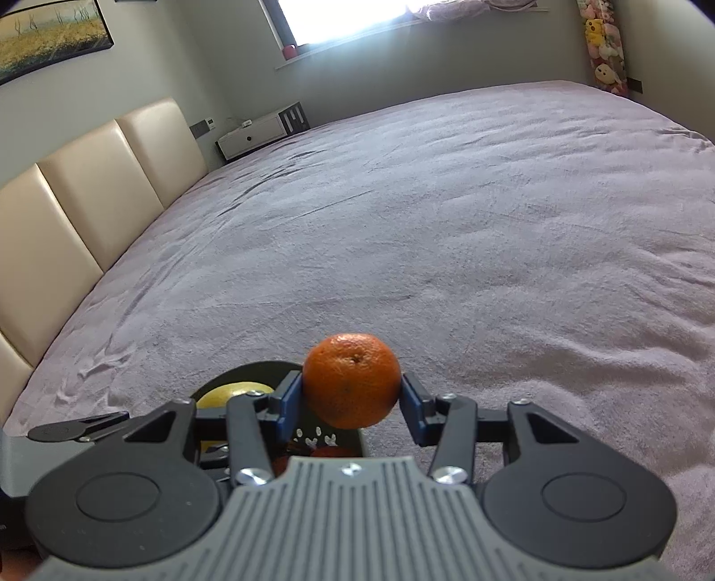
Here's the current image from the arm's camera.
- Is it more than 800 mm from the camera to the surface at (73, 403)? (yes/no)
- no
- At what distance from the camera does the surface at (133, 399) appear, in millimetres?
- 399 mm from the camera.
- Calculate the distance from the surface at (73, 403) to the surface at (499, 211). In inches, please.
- My estimate is 31.8 in.
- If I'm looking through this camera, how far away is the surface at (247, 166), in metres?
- The camera is 1.315 m from the surface at (247, 166).
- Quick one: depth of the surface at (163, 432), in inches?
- I'd say 3.0 in.
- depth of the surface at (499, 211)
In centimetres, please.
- Looks like 42.8 cm.
